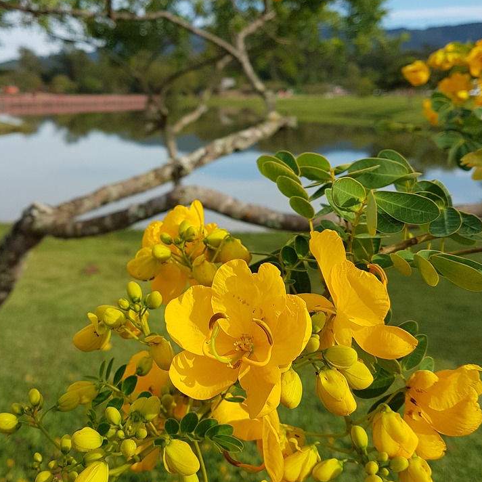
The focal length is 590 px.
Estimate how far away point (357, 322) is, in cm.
20.2
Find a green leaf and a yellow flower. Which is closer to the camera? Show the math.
Green leaf: at (463, 272), depth ≈ 23.8 cm
Yellow flower: at (237, 335), depth ≈ 20.3 cm
Compare the depths: 20.3 < 23.8
Answer: yellow flower
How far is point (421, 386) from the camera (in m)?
0.23
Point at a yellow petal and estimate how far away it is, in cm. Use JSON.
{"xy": [189, 319], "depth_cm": 20.4}
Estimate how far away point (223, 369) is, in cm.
20.2
